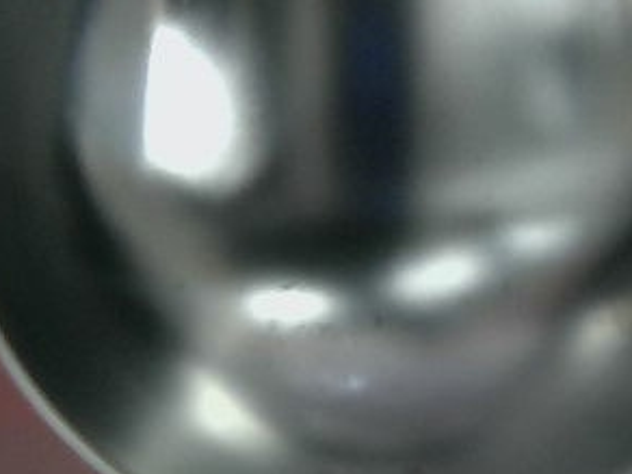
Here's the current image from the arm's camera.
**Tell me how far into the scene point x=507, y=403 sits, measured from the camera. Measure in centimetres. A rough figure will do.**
Roughly 12 cm.

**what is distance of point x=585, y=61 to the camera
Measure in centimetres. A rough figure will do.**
Depth: 12 cm.

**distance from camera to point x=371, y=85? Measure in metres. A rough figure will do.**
Point x=371, y=85 sits about 0.12 m away.

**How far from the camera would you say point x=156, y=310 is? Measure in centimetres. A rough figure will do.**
About 12 cm from the camera.

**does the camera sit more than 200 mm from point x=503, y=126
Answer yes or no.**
no

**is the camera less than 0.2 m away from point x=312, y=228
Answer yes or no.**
yes

